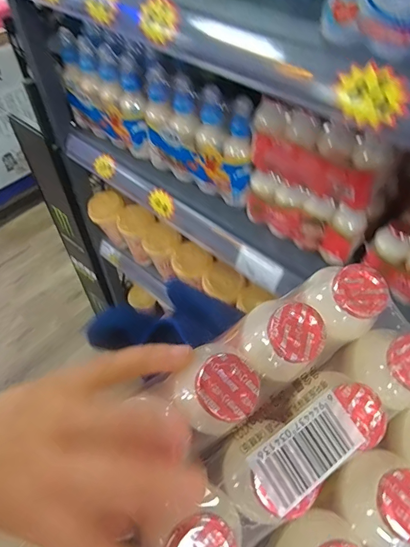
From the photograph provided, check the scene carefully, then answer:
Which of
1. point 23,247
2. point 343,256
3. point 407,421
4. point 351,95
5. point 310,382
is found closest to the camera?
point 310,382

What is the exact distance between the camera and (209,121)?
20.65 inches

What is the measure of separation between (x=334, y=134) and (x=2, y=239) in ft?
6.832

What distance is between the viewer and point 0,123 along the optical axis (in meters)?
1.894

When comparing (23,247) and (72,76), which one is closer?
(72,76)

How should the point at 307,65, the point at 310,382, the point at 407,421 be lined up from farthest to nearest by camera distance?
the point at 307,65 > the point at 407,421 > the point at 310,382

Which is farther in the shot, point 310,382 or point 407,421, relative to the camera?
point 407,421

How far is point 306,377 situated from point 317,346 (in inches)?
0.62

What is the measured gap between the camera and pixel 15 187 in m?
2.083

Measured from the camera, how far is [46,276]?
6.272 feet

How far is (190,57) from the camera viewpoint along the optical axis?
1.370 ft

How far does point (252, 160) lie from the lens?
0.516m

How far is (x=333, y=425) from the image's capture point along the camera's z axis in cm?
16.6

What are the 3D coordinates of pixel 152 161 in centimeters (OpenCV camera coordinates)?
(-9.2, -19.7, 66.0)

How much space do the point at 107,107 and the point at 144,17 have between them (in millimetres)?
261

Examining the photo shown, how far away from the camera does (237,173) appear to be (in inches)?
21.40

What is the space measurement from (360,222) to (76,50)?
54.0cm

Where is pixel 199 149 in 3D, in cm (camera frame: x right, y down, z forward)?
(-0.8, -18.6, 56.0)

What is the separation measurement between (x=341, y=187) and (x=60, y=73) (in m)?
0.582

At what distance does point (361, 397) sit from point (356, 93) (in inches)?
9.67

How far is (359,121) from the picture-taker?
305mm

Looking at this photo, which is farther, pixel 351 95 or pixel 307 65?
pixel 307 65

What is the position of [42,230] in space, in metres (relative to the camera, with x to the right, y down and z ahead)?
(-0.917, -0.247, 2.149)
